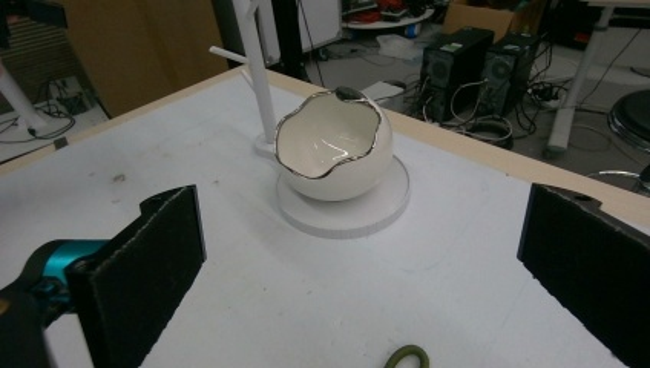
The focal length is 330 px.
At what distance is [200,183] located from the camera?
46.3cm

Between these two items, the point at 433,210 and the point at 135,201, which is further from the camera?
the point at 135,201

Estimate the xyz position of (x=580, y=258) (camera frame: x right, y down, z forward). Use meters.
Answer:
(0.058, 0.017, 0.075)

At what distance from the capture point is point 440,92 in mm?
1652

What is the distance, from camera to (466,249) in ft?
1.104

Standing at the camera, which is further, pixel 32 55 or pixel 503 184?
pixel 32 55

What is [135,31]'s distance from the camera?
1741 millimetres

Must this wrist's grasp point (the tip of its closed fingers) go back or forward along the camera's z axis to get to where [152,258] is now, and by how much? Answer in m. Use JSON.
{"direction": "back", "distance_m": 0.045}

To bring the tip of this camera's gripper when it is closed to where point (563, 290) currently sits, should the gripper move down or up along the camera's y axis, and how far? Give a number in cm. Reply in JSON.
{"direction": "down", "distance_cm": 1.7}

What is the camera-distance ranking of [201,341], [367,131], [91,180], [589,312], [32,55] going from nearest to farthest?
[589,312] < [201,341] < [367,131] < [91,180] < [32,55]

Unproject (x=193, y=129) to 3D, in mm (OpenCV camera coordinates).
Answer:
(-228, -97, 583)

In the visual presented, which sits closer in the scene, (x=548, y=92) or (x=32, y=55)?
(x=548, y=92)

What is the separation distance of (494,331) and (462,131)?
1.511 m

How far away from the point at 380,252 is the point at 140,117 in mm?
546

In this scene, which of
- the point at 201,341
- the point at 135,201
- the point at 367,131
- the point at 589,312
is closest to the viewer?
the point at 589,312

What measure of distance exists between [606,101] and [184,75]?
2.339 metres

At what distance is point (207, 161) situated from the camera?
501 millimetres

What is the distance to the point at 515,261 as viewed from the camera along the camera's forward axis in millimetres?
321

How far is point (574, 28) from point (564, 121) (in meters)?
1.258

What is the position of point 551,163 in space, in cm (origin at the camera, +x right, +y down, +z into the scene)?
(95.5, -9.1, 138.6)

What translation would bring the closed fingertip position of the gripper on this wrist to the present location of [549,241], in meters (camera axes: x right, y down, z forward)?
(0.048, 0.006, -0.029)

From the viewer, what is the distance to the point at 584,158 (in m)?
1.392

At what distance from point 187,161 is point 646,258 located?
521mm

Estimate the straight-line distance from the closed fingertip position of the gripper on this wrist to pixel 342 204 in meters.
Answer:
0.272

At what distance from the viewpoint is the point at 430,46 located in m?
1.592

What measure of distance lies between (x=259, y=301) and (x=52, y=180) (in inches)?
16.43

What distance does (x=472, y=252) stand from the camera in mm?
334
